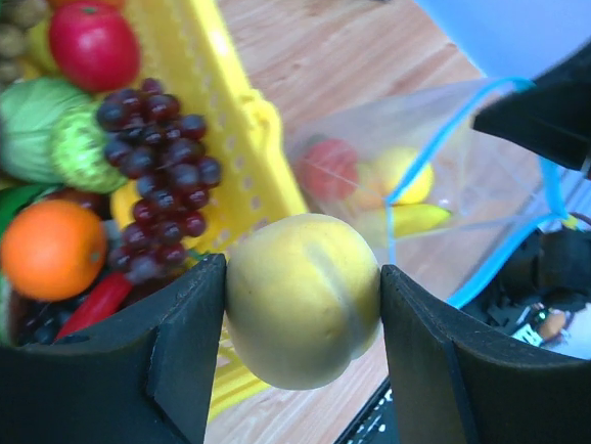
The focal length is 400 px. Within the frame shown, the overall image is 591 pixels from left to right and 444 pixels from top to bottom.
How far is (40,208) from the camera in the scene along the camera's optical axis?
30.5 centimetres

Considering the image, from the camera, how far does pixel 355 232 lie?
0.477 ft

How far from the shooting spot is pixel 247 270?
5.18 inches

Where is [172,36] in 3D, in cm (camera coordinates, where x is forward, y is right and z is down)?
(31.6, -9.8, -14.7)

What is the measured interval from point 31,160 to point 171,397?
354 mm

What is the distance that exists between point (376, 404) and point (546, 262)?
253 millimetres

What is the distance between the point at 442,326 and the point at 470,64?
0.676 metres

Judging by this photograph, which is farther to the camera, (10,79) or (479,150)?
(479,150)

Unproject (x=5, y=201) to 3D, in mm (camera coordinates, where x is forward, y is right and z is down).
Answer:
(335, -242, -18)

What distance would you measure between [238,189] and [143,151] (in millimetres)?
69

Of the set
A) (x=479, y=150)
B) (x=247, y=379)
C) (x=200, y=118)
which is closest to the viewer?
(x=247, y=379)

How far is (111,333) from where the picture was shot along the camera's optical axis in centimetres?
7.9

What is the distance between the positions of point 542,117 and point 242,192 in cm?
20.9

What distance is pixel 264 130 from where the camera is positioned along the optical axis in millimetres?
243

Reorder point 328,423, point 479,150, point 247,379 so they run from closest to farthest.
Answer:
1. point 247,379
2. point 328,423
3. point 479,150

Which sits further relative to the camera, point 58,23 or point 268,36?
point 268,36

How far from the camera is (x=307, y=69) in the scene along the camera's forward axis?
0.555m

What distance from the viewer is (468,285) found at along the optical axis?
1.731 feet

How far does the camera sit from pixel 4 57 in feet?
1.121

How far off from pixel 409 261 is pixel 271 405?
245mm

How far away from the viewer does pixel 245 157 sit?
0.261 metres

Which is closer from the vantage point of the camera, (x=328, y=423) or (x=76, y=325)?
(x=76, y=325)

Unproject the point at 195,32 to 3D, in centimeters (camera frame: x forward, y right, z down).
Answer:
(27.2, -6.8, -13.0)
